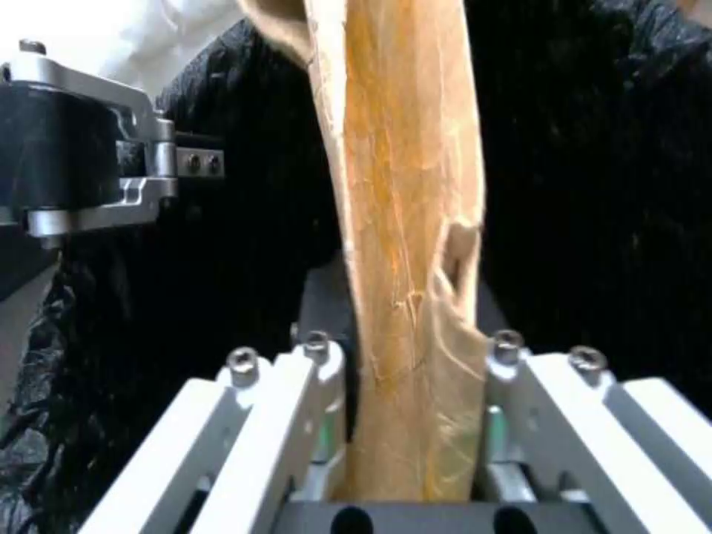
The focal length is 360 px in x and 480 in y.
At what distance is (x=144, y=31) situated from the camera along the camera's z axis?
450 mm

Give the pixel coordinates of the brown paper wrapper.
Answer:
(400,223)

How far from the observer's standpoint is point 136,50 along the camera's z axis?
17.56 inches

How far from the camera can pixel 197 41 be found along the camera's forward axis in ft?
1.656

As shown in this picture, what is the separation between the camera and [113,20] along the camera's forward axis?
425mm

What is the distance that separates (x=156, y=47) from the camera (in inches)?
18.34
